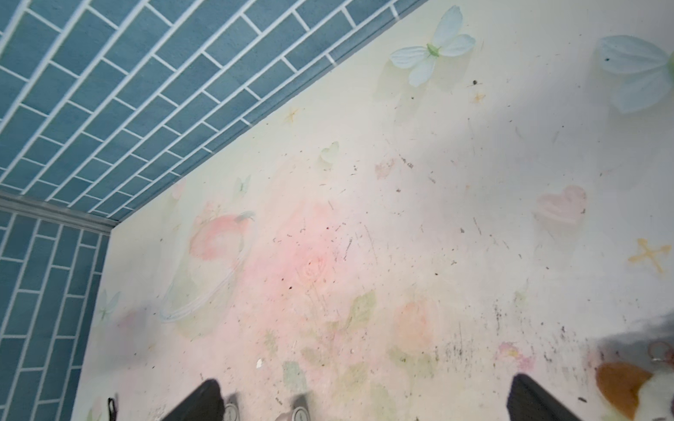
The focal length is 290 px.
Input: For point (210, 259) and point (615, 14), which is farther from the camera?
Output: point (210, 259)
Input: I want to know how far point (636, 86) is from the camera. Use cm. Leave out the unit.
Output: 24.1
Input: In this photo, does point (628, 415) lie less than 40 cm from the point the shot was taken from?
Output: yes
